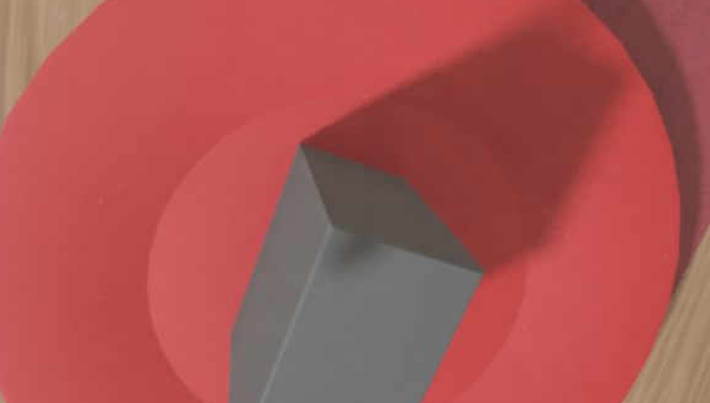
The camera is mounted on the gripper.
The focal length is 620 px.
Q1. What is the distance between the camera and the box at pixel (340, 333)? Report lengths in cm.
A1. 14.7

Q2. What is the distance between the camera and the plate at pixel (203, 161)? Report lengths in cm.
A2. 20.9

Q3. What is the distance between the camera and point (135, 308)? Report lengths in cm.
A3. 22.0

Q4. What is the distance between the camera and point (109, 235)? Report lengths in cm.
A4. 20.7

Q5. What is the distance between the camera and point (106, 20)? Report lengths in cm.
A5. 17.8

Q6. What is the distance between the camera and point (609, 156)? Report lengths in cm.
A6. 22.4

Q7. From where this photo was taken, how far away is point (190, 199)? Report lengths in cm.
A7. 21.2

